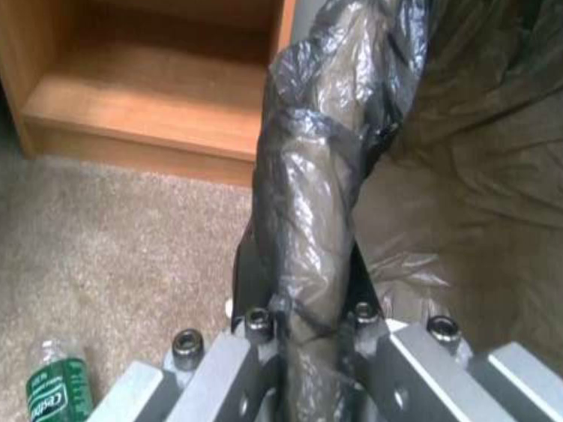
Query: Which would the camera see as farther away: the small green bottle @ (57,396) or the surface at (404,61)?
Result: small green bottle @ (57,396)
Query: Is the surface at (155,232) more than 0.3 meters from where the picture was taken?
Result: Yes
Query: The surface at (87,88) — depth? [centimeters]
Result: 60.7
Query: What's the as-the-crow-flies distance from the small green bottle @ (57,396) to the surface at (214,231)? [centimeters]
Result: 28.7
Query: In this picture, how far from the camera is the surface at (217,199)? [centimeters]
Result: 63.3
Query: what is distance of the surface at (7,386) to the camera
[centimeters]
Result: 42.0
